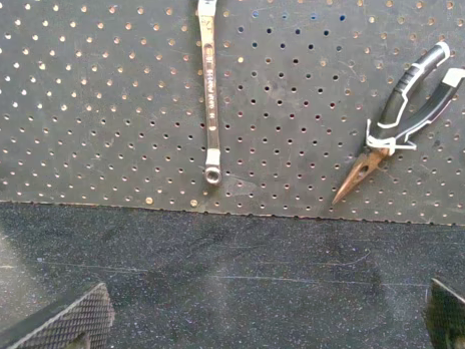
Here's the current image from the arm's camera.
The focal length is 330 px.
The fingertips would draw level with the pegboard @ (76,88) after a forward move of 26.1 centimetres.
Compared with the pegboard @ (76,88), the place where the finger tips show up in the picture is lower.
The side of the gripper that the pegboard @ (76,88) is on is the left.
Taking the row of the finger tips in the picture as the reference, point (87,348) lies below it.
